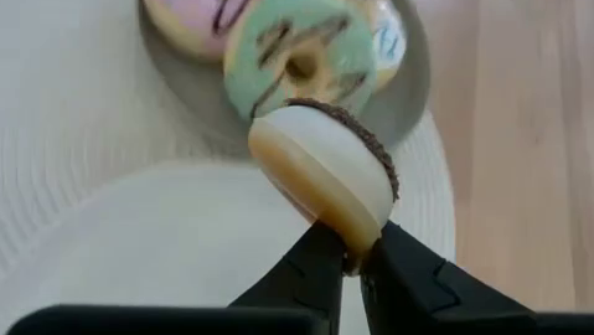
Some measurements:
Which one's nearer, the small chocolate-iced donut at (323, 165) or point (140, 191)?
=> the small chocolate-iced donut at (323, 165)
